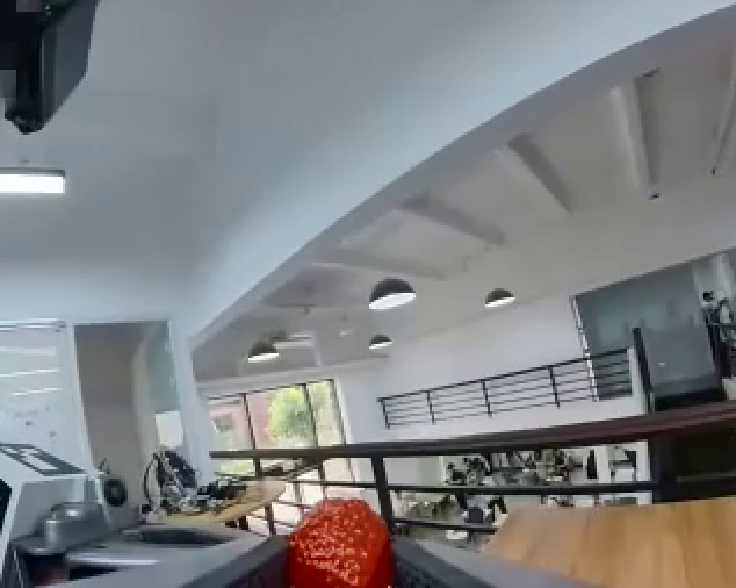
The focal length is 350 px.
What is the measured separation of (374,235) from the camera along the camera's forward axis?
5.000 m

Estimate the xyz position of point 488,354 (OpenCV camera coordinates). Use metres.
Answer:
(2.247, 1.059, 6.324)

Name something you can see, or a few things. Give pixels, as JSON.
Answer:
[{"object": "strawberry", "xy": [342, 551]}, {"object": "black railing", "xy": [716, 414]}]

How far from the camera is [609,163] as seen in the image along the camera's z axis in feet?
14.079

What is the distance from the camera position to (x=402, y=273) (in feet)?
19.358

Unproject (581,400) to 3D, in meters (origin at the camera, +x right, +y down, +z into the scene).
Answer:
(3.562, 1.610, 5.191)

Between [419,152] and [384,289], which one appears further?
[384,289]

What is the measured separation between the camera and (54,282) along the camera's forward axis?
7.508 ft

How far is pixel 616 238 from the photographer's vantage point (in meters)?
5.088

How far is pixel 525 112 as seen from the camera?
1160mm

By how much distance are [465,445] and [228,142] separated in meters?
2.626

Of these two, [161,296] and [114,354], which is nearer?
[161,296]

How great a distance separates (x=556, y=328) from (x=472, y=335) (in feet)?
5.049

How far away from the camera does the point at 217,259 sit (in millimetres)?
2661

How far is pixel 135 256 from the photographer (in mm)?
2833

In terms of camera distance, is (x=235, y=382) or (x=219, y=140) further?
(x=235, y=382)

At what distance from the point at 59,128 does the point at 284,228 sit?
5.966 feet

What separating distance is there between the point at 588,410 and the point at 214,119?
6.234m
